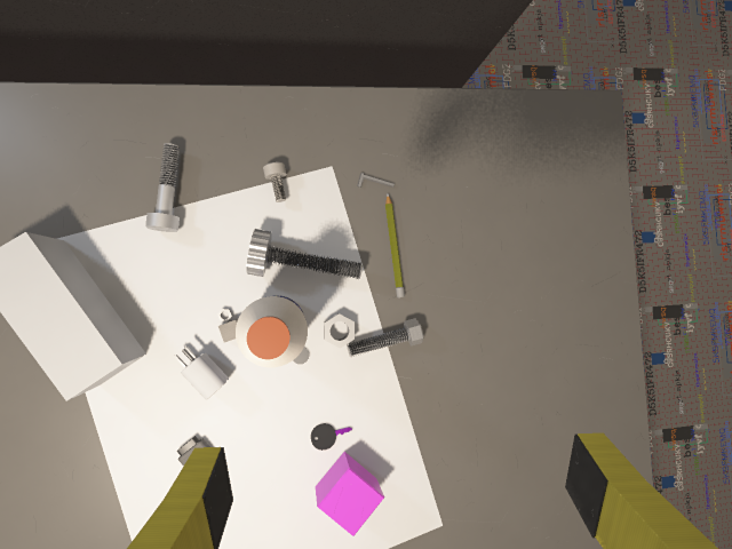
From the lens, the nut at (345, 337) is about 18.6 inches away.
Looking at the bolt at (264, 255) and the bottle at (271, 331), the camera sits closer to the bottle.
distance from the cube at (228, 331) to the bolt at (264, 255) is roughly 3.5 inches
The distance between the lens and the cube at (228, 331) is 17.8 inches.
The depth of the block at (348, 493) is 17.1 inches.
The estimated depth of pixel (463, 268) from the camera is 20.2 inches.
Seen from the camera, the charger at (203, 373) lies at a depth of 17.0 inches.
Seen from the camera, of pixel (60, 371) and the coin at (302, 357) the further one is the coin at (302, 357).
